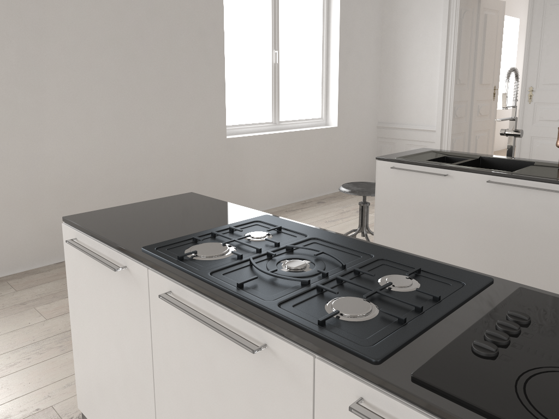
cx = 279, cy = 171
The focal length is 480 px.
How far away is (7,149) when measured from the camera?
11.2 ft

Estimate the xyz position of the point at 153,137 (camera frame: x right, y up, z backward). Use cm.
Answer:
(-110, 29, -420)

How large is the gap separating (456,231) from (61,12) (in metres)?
3.13

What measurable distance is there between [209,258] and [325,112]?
4866 millimetres

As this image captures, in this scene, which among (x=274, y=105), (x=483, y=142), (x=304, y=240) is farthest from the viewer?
(x=483, y=142)

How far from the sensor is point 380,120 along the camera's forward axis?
657cm

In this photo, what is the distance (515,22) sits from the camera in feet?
31.7

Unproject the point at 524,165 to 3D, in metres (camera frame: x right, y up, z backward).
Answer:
(1.53, 0.03, -3.02)

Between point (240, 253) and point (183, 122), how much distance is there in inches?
126

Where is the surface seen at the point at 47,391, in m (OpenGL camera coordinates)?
(-1.05, -1.00, -2.18)

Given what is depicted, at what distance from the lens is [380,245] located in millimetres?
1472

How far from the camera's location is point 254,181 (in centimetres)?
511

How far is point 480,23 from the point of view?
19.9 ft

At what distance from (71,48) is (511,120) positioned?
3144mm

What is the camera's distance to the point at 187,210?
1878 millimetres

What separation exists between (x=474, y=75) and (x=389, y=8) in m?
1.39

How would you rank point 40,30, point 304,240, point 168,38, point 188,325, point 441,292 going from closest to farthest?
1. point 441,292
2. point 188,325
3. point 304,240
4. point 40,30
5. point 168,38

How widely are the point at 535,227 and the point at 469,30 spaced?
4.05 metres

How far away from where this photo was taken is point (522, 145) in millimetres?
5846

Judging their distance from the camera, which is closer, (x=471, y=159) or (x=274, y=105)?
(x=471, y=159)

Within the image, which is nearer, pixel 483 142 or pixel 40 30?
pixel 40 30

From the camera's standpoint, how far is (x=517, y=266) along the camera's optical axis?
2.63 meters
